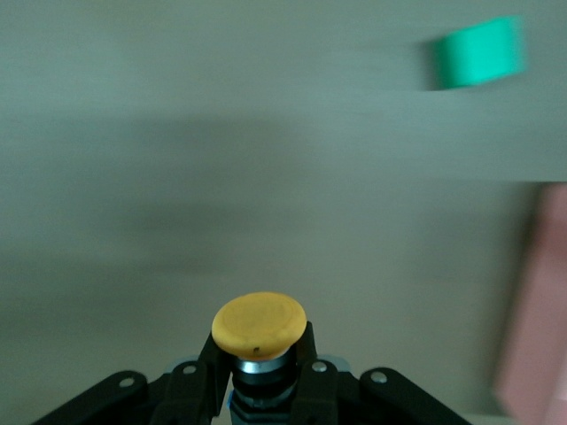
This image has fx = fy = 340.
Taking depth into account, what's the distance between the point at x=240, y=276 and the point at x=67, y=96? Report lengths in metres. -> Approximately 0.285 metres.
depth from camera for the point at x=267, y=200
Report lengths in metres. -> About 0.404 metres.
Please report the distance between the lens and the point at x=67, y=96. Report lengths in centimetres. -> Its depth is about 37.7 centimetres.
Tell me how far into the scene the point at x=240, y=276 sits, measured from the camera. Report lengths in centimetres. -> 43.3 centimetres or so.
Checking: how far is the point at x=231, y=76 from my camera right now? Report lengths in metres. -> I'd say 0.366 metres.
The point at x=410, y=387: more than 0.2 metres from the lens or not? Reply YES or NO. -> NO
